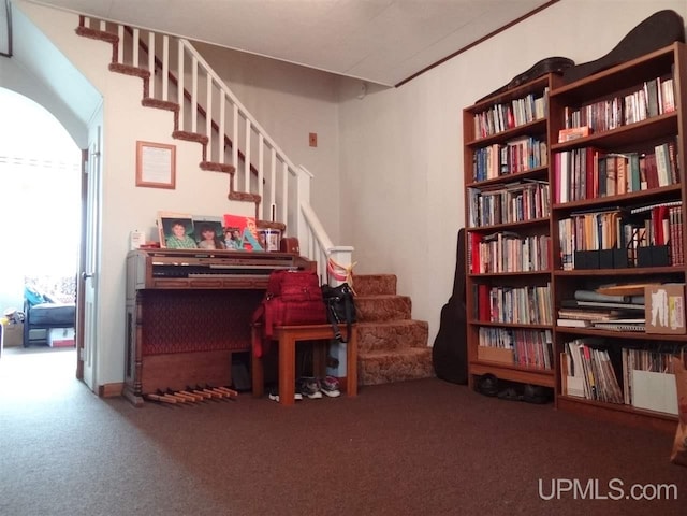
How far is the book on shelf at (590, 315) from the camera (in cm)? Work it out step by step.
Opposite edges: (558, 313), (622, 316)
True size ≈ 34.5 cm
Size in pixels = √((622 − 558)² + (316 − 313)²) = 64 px
Focal length ≈ 530 px
Depth = focal length × true size ÷ size in pixels = 530 × 34.5 ÷ 64 = 285.7 cm
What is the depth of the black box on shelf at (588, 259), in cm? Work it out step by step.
Opposite edges: (574, 259), (598, 259)
True size ≈ 13.1 cm
Size in pixels = 598 − 574 = 24 px
Depth = focal length × true size ÷ size in pixels = 530 × 13.1 ÷ 24 = 289.3 cm
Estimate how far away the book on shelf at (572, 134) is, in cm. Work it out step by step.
Opposite edges: (558, 137), (589, 129)
True size ≈ 18.3 cm
Size in pixels = √((589 − 558)² + (137 − 129)²) = 32 px
Depth = focal length × true size ÷ size in pixels = 530 × 18.3 ÷ 32 = 303.1 cm
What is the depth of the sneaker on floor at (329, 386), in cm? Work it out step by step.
Opposite edges: (330, 376), (330, 397)
True size ≈ 13.2 cm
Size in pixels = 397 − 376 = 21 px
Depth = focal length × true size ÷ size in pixels = 530 × 13.2 ÷ 21 = 333.1 cm
